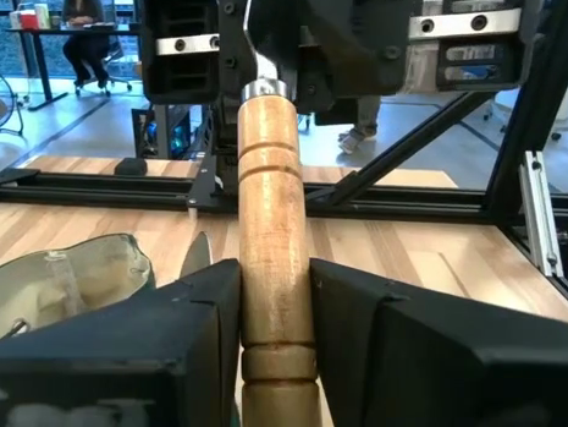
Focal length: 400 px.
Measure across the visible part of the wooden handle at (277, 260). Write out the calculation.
Actual span ≈ 1.5 cm
Edges: (241, 261), (308, 260)
Span in the image = √((308 - 241)² + (261 - 260)²) = 67 px
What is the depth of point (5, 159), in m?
2.990
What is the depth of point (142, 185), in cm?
60.9
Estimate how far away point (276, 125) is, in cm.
10.1
